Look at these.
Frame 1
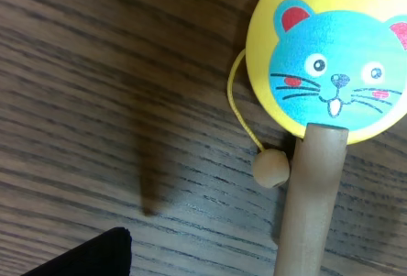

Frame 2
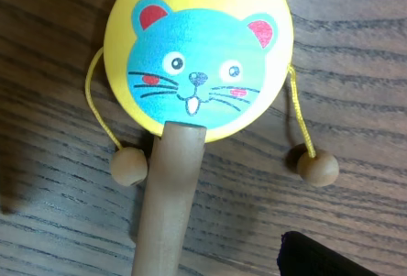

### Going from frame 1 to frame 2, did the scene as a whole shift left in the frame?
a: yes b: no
a

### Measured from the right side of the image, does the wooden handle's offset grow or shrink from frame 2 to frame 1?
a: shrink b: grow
a

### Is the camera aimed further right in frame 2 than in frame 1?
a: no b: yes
b

